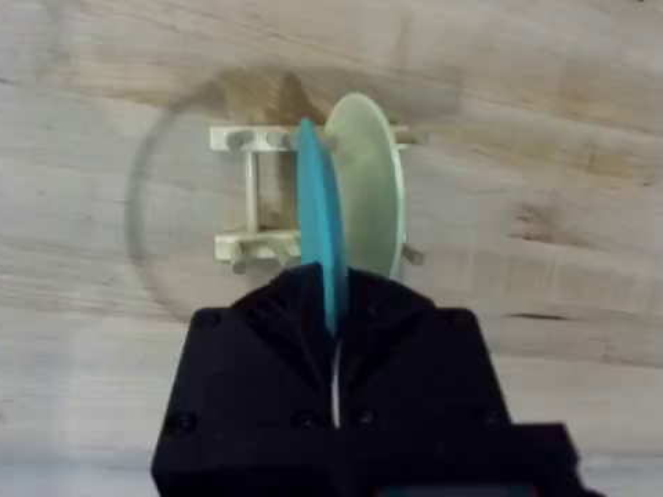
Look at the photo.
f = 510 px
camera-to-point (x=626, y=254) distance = 40 cm.
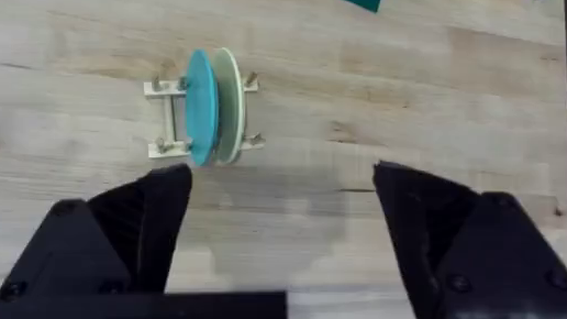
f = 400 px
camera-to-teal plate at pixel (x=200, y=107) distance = 38 cm.
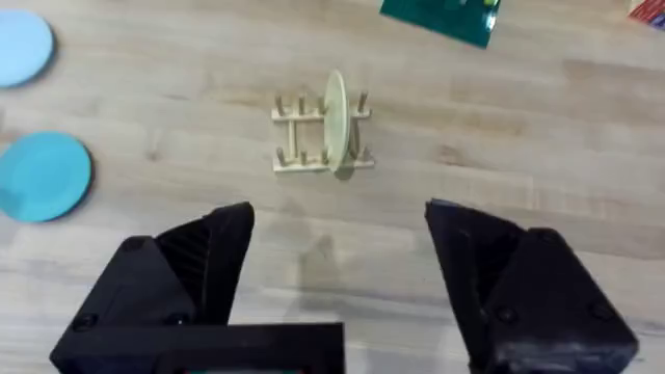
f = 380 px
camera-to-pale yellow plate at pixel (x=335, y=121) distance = 43 cm.
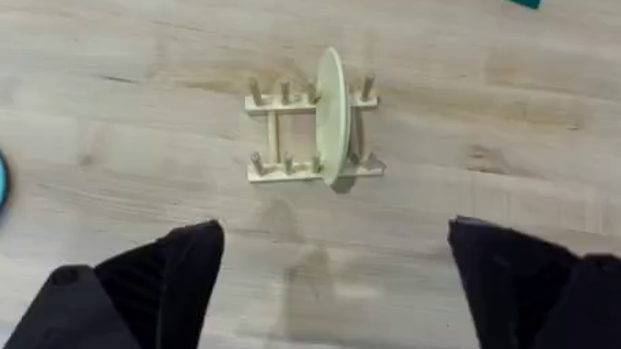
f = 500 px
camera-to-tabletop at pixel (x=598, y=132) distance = 49 cm.
